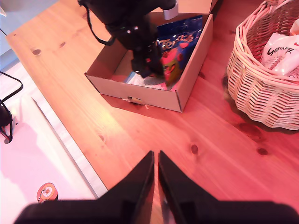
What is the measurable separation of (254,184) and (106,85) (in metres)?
0.31

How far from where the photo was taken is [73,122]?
456mm

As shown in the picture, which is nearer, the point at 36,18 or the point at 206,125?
the point at 206,125

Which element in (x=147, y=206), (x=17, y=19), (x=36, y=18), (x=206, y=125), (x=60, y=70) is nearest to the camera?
(x=147, y=206)

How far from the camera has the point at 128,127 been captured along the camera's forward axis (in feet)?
1.36

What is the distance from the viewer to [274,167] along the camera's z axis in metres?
0.32

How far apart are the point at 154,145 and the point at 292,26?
0.29 m

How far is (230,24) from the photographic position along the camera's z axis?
501mm

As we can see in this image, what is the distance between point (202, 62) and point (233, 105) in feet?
0.40

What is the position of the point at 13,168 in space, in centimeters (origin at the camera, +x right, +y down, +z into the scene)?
(-27.8, 11.1, 42.2)

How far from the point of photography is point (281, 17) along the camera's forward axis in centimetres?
35.7

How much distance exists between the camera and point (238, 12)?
1.696 ft

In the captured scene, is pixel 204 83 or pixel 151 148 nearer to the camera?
pixel 151 148

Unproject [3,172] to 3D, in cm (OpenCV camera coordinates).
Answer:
(-29.9, 11.8, 42.4)

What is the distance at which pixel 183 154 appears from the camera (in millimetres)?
358

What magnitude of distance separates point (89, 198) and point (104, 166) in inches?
2.25

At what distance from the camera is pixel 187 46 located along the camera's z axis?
0.42m
